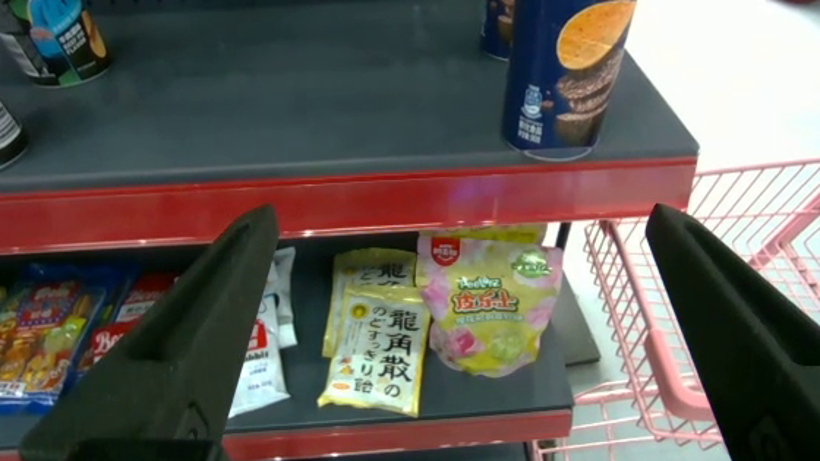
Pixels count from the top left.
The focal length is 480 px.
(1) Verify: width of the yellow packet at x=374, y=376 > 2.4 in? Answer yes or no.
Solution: Yes
